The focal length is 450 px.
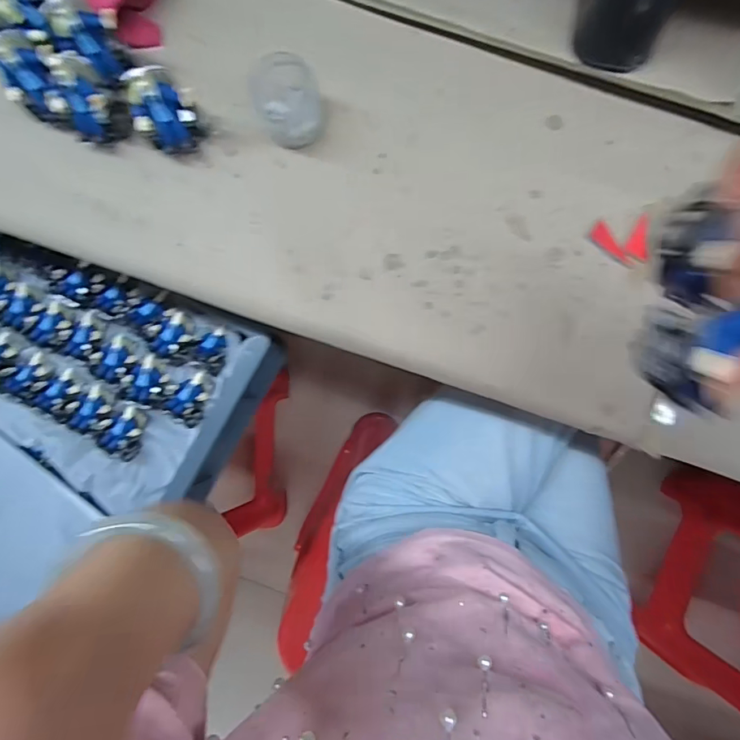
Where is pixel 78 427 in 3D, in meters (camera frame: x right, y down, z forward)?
(-0.359, 0.071, 0.553)

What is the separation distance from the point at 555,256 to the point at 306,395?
33.97 inches

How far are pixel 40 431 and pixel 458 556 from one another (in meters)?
0.52

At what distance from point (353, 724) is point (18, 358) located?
60.8 centimetres

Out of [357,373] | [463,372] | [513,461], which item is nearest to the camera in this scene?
[463,372]

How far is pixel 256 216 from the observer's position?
0.39 meters

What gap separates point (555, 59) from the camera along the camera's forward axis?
0.36 meters

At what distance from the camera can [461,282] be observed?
37.0cm

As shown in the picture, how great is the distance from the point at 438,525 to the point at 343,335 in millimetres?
218

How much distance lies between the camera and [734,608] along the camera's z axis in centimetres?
89.2

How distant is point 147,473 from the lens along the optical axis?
1.867ft

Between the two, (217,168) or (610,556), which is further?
(610,556)

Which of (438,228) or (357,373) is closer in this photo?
(438,228)

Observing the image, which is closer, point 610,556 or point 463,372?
point 463,372

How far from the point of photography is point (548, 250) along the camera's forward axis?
1.198ft

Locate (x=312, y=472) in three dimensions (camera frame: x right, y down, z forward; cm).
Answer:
(-15.2, 27.0, 118.4)

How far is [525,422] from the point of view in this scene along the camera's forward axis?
18.58 inches

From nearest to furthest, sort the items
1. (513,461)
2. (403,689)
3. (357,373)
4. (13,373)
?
(403,689) < (513,461) < (13,373) < (357,373)

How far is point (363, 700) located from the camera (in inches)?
8.38

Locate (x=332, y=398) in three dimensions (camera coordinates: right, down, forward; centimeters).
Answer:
(-9.8, 7.5, 116.9)

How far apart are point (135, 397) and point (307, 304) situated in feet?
1.01

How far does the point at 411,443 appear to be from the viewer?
1.682ft

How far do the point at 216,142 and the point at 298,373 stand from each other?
0.77 metres
